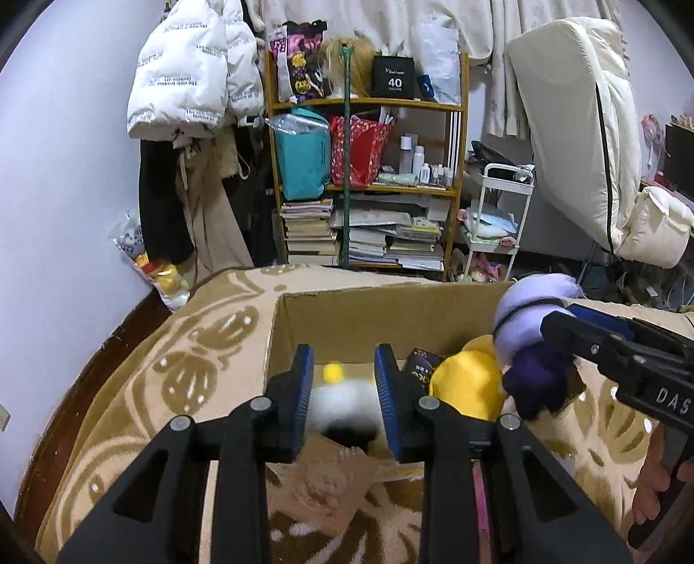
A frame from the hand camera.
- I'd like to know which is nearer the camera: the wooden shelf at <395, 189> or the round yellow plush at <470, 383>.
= round yellow plush
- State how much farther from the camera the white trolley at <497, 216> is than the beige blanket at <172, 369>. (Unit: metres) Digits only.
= 0.577
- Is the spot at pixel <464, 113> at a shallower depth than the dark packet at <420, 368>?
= nope
